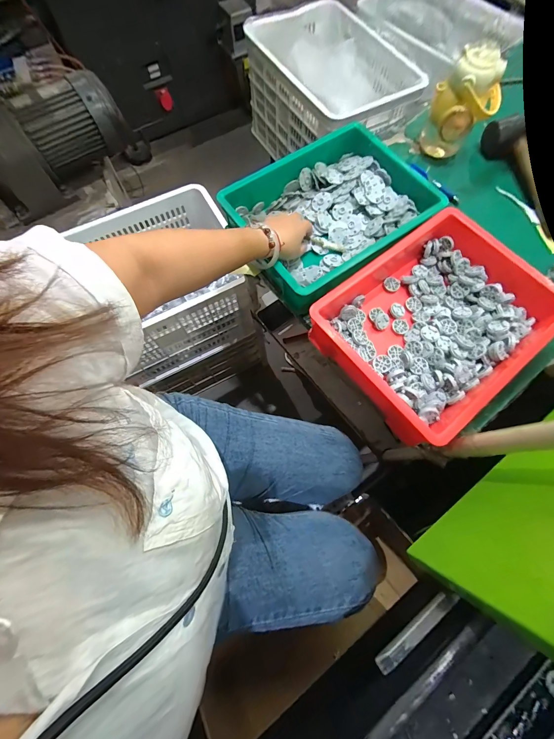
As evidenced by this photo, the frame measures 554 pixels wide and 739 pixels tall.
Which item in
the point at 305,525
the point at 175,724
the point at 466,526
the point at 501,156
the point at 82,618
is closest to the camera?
the point at 82,618

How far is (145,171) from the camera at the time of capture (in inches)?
68.26

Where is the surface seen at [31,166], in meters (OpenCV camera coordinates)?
(-0.805, -0.667, 0.964)

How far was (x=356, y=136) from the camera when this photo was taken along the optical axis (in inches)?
23.81

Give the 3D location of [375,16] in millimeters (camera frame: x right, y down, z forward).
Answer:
(355, -1269, 1054)

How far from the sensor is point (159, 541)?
19.4cm

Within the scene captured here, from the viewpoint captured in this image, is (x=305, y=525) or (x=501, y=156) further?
(x=501, y=156)

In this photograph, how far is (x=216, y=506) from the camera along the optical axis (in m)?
0.26

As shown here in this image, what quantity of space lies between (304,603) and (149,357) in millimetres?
710

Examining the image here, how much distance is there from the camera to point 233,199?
564 millimetres

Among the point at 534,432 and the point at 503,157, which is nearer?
the point at 534,432

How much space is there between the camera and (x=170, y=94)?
1.69 metres

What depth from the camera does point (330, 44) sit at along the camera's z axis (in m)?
1.05

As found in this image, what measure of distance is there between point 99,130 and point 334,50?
867 millimetres

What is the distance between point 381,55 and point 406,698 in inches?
64.51

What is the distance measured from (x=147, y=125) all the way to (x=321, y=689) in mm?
2572

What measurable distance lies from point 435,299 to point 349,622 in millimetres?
795

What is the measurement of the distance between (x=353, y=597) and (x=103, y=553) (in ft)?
1.31

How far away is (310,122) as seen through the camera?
3.216ft

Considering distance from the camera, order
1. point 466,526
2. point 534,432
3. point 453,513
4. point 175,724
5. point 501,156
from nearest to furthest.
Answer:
point 175,724 → point 534,432 → point 466,526 → point 453,513 → point 501,156

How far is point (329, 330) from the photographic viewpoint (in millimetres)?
461

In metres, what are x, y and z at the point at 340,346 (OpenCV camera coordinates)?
(0.100, -0.036, 0.457)

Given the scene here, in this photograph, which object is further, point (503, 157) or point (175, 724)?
point (503, 157)
